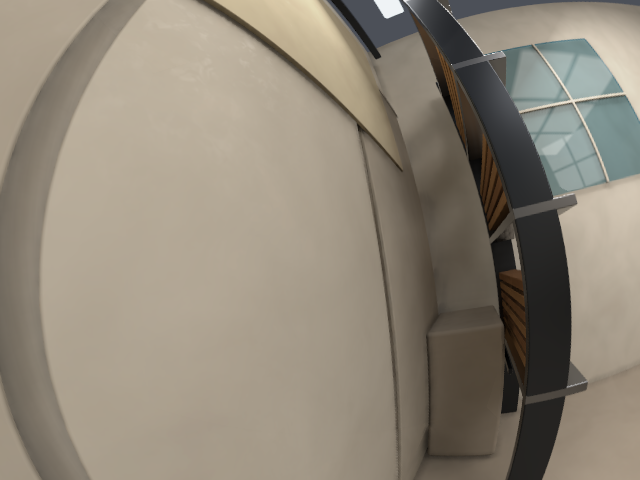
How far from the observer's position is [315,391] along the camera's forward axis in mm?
317

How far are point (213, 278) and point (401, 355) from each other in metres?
0.618

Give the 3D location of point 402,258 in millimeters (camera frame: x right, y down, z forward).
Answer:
(282, 63, 812)

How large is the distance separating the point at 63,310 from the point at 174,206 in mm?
143

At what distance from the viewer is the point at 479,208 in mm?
1303

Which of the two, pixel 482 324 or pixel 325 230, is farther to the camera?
pixel 482 324

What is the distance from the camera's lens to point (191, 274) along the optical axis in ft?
0.699

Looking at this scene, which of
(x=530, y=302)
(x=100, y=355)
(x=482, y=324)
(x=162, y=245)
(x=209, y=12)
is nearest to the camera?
(x=100, y=355)

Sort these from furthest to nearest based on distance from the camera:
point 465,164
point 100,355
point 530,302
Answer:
point 465,164, point 530,302, point 100,355

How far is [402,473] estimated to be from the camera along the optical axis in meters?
0.539

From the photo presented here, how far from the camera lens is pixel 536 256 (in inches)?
17.24

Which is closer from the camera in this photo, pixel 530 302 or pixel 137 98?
pixel 137 98

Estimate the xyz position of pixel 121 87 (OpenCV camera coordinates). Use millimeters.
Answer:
(-205, -157, 161)

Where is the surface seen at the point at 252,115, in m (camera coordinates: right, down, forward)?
(-0.101, -0.186, 0.327)

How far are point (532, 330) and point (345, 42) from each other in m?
1.340

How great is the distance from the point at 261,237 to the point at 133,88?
23.8 cm

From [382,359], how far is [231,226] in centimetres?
47.0

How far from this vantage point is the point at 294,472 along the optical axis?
23.6 cm

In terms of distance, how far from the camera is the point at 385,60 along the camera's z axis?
1736 millimetres

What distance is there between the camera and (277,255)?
0.319 metres

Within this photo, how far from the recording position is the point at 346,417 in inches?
14.32

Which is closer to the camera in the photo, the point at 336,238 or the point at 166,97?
the point at 166,97

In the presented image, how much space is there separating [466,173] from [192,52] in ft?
5.228
